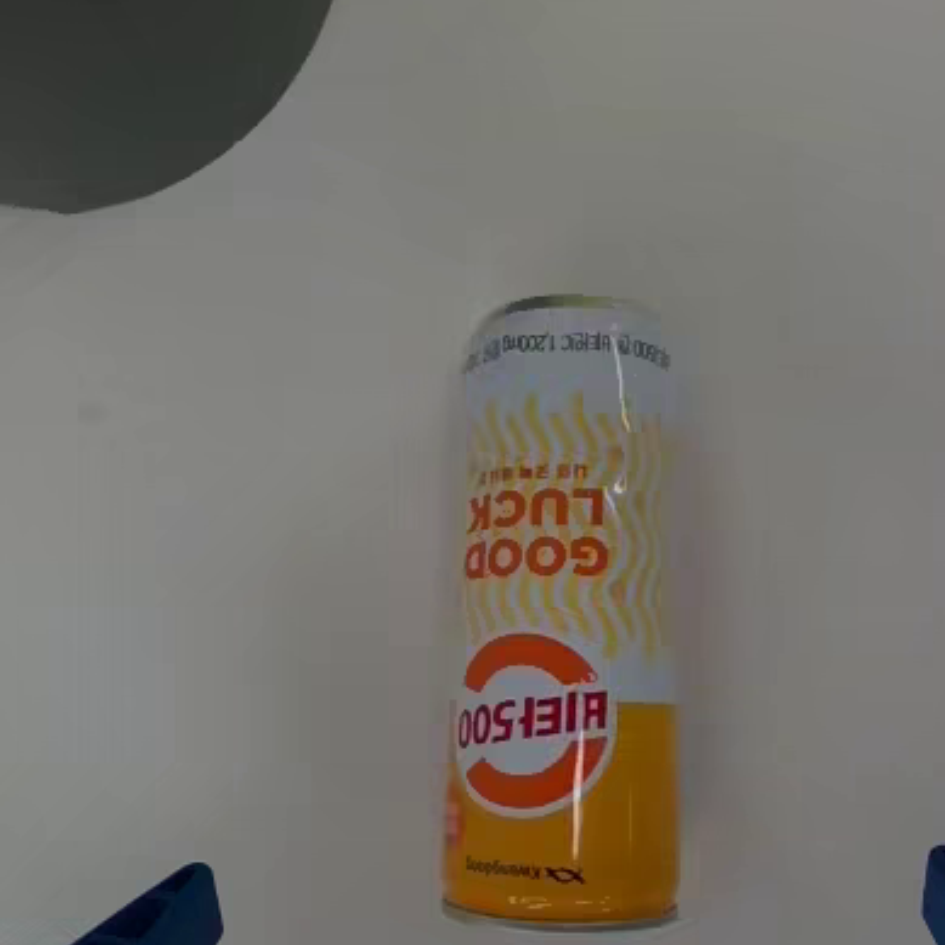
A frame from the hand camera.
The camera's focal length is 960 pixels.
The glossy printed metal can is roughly 4cm across.
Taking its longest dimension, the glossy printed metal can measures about 13cm.
